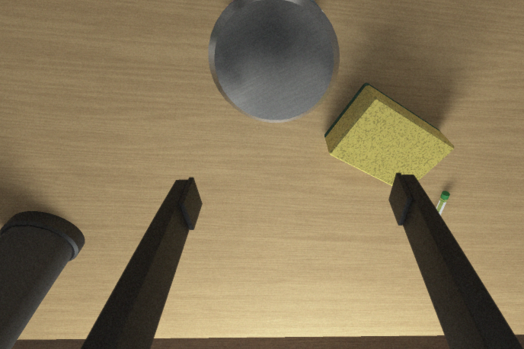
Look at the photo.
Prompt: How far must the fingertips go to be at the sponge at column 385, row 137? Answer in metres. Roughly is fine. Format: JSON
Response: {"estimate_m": 0.18}

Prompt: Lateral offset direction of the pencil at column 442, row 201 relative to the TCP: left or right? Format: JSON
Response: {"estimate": "right"}

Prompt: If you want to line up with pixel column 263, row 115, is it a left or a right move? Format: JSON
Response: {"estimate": "left"}

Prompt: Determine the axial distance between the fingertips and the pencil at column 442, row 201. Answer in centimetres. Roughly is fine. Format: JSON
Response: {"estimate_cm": 17}

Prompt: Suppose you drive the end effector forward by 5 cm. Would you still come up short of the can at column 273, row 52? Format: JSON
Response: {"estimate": true}

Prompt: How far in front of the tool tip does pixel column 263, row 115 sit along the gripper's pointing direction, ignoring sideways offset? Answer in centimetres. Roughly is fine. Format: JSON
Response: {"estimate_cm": 7}

